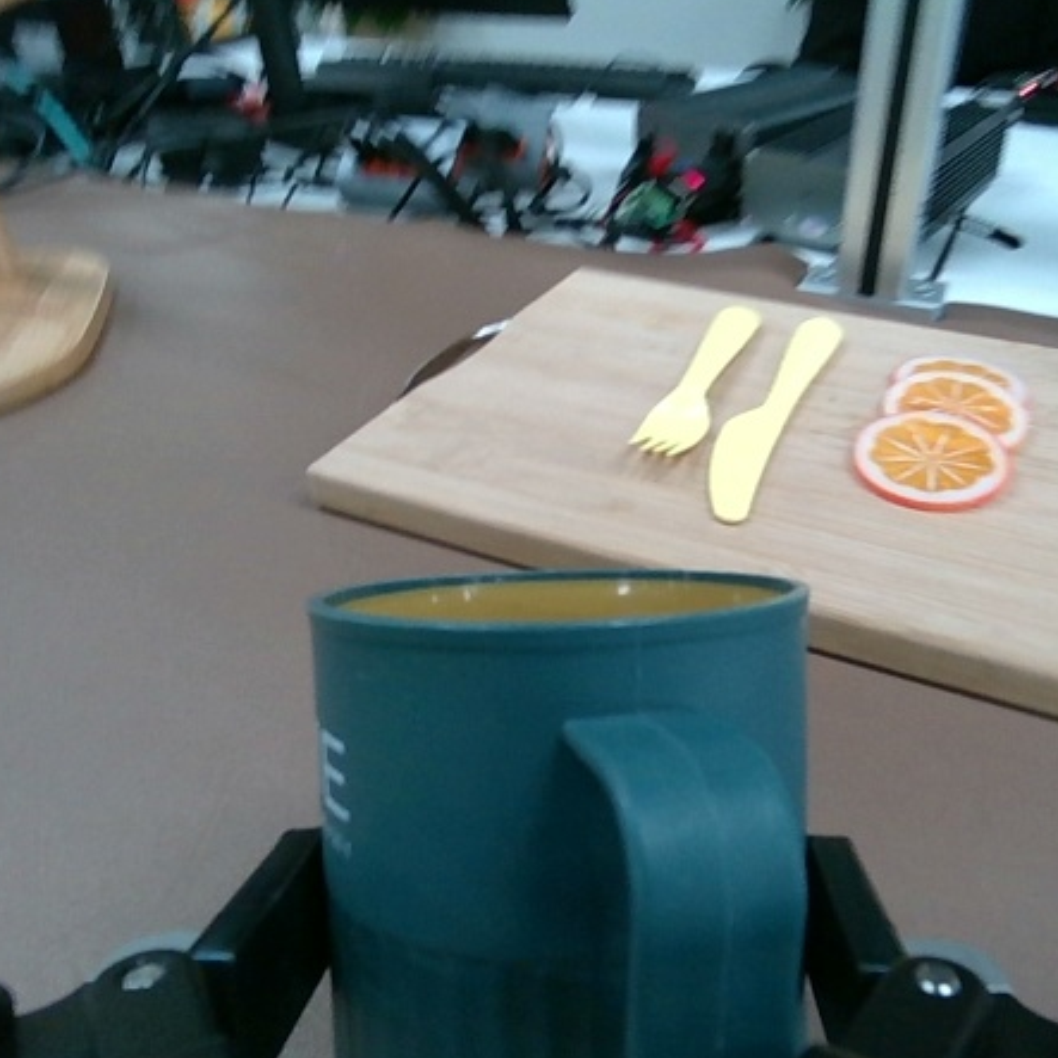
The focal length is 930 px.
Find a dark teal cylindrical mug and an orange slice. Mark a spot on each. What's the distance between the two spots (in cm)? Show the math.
Dark teal cylindrical mug: pixel (562, 753), depth ≈ 10.6 cm
Orange slice: pixel (935, 462), depth ≈ 34.7 cm
Difference in the image plane ≈ 13.6 cm
Depth difference = 34.7 - 10.6 = 24.1 cm
Distance = √(difference in the image plane² + depth difference²) = √(13.6² + 24.1²) = 27.7 cm
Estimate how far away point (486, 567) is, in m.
0.330
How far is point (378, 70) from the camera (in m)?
0.974
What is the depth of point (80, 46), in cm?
89.8
